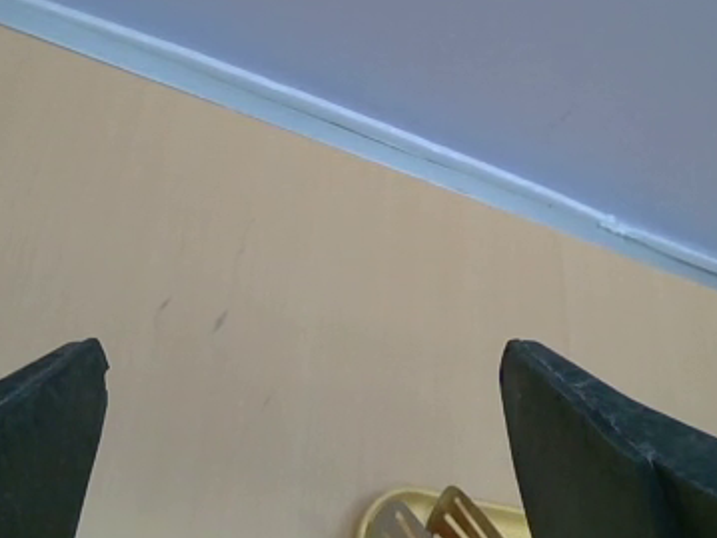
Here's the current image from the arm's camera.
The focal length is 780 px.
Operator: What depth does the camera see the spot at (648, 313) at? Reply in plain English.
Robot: Maybe 61.9cm.
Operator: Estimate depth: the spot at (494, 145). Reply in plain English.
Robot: 60.5cm, roughly.
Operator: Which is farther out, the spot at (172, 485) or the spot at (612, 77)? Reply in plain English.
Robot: the spot at (612, 77)
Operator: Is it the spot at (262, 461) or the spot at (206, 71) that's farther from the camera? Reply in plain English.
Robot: The spot at (206, 71) is more distant.
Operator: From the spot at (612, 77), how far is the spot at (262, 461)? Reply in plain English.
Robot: Looks like 34.7cm.
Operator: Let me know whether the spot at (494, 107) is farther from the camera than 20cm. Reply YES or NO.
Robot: YES
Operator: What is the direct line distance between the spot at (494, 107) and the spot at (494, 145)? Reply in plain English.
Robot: It comes to 4.0cm.
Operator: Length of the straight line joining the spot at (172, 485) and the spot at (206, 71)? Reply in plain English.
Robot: My estimate is 29.0cm.
